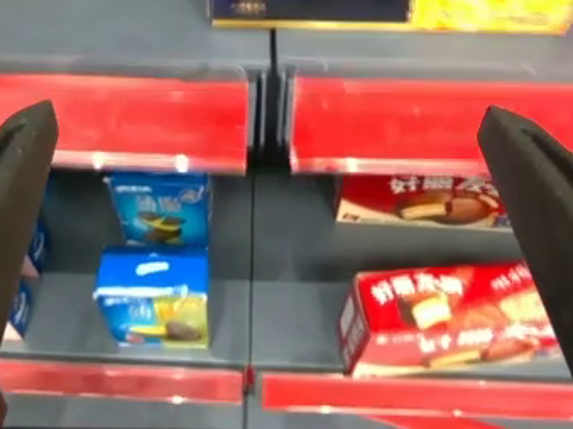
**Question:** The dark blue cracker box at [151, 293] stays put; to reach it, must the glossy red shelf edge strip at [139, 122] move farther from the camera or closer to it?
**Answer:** farther

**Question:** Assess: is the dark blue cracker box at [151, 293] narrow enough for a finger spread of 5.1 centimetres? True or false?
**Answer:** False

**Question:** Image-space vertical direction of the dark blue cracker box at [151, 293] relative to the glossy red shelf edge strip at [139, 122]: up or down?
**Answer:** down

